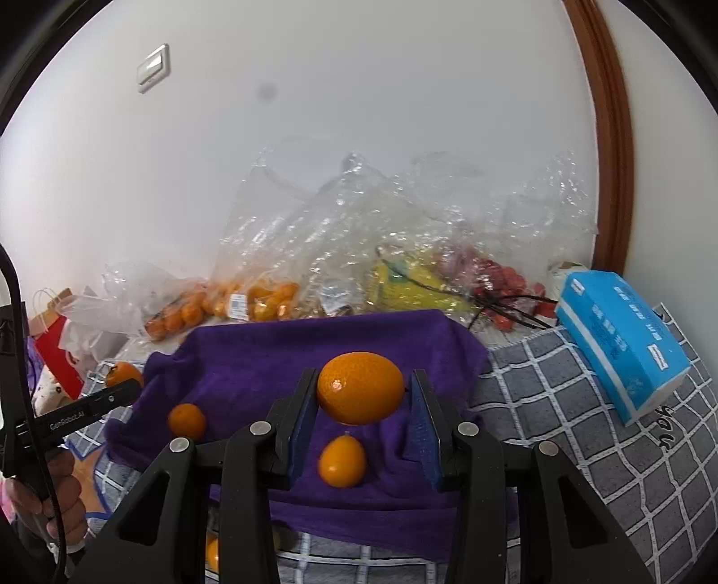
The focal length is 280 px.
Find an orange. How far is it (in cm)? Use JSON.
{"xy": [360, 388], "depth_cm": 10.3}
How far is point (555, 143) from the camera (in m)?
0.313
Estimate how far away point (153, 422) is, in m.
0.221
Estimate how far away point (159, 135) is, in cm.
32.8
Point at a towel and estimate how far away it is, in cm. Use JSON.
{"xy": [233, 369], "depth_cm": 30.1}
